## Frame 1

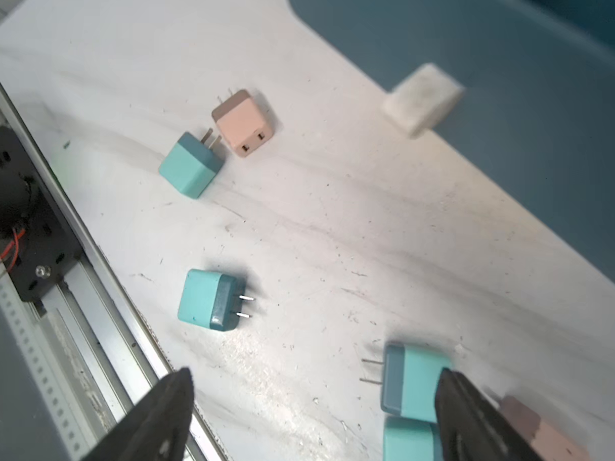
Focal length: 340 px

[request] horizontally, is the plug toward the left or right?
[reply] Left.
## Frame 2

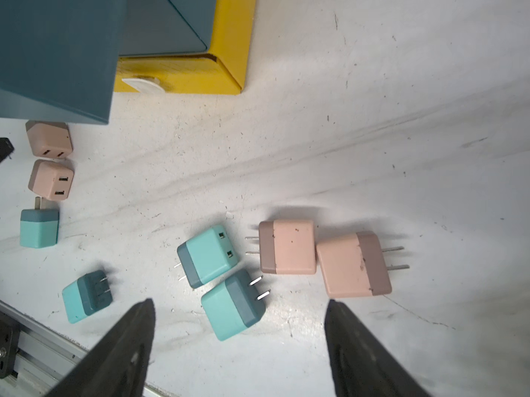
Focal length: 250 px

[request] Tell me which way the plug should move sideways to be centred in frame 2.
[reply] Left.
